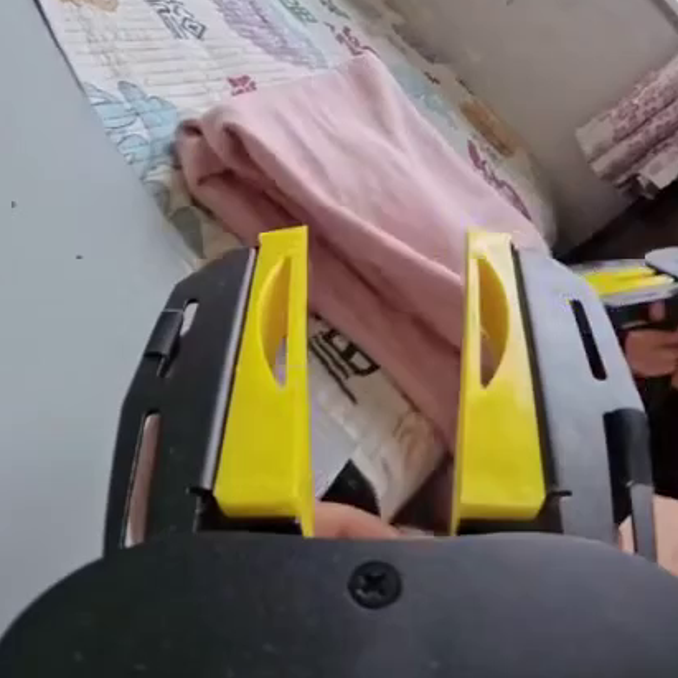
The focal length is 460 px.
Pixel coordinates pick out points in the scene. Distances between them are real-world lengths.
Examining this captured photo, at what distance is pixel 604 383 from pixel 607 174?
1.155 metres

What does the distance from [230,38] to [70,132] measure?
30.7 centimetres

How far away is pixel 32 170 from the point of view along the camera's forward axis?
21.0 cm

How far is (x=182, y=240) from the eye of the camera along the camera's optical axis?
0.858 feet

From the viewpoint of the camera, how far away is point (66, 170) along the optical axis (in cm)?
22.5

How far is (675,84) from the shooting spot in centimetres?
78.1

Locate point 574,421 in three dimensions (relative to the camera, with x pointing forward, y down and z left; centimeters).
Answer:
(7.4, 1.6, -4.0)

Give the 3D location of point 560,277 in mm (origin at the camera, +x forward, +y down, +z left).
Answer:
(96, -12, -49)

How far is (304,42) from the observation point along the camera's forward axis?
596 millimetres

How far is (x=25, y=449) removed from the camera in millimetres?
163

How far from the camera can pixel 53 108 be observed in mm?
235

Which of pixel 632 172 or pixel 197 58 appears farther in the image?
pixel 632 172

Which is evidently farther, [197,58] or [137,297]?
[197,58]

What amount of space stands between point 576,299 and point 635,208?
1178mm

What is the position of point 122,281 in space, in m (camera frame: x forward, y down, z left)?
(0.224, -0.025, 0.111)

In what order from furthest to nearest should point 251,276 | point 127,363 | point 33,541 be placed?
point 127,363
point 33,541
point 251,276

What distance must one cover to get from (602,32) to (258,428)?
1.394 metres

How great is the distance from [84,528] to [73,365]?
7.0 cm

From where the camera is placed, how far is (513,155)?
1.098 m

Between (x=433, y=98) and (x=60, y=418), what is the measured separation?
953mm

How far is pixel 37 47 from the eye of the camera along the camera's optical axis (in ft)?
0.791

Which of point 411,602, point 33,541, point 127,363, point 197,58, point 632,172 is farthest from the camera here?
point 632,172

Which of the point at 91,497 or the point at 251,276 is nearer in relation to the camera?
the point at 251,276
